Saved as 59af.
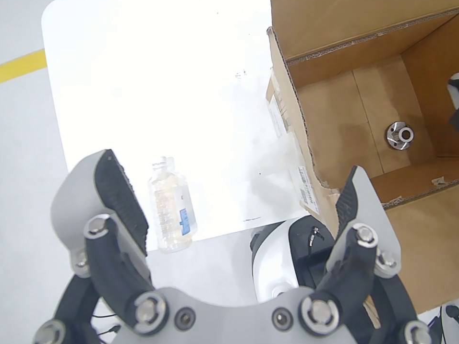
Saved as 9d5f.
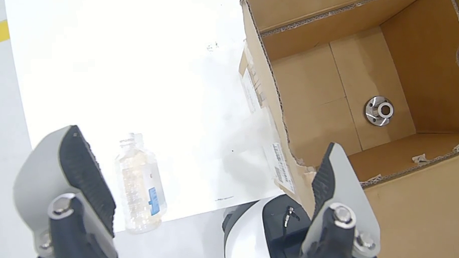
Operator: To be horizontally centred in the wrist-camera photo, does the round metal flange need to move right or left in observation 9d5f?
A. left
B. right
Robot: A
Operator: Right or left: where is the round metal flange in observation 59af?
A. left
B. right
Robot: B
